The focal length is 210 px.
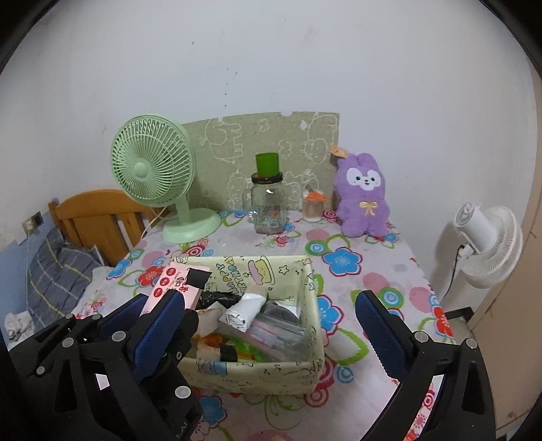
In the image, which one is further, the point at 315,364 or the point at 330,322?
the point at 330,322

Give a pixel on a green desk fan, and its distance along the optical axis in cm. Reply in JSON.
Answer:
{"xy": [152, 166], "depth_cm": 35.4}

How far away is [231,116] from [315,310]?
518mm

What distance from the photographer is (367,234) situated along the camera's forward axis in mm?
470

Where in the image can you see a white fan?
(488,237)

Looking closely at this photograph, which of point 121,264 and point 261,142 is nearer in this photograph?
point 121,264

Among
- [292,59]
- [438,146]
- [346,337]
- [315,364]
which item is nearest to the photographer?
[315,364]

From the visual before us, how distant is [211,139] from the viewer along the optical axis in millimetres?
535

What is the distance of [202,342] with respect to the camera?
0.19m

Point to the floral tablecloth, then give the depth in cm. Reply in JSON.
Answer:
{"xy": [346, 261], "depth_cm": 39.6}

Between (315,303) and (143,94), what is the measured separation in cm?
71.7

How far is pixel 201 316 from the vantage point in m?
0.20

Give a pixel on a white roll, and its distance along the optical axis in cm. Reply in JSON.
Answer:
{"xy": [244, 310], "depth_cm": 21.3}

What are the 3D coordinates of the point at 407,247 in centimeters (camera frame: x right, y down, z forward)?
(32.4, 3.6, 41.3)

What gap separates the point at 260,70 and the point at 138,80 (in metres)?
0.40

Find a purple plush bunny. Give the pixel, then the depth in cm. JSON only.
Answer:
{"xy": [364, 193], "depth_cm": 44.2}

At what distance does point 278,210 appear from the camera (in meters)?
0.48

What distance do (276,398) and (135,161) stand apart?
18.37 inches

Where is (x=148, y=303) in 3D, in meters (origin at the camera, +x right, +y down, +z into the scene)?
(-0.093, 0.054, 0.134)

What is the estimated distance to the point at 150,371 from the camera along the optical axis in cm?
6.3

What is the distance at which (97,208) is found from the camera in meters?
0.67

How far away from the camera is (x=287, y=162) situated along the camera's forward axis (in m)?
0.55

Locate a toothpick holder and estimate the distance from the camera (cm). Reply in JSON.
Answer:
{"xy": [313, 205], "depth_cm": 51.4}
